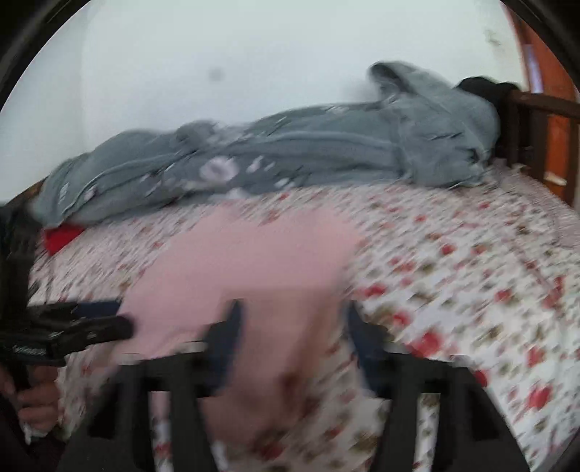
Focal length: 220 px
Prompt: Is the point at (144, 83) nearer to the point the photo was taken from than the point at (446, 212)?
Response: Nope.

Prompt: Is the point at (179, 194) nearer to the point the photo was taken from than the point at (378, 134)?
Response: Nope.

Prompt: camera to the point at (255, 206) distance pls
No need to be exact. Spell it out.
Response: Forty-eight centimetres.

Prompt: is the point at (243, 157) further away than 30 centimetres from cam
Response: Yep.

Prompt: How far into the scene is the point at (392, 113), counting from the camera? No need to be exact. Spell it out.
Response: Forty-four centimetres.

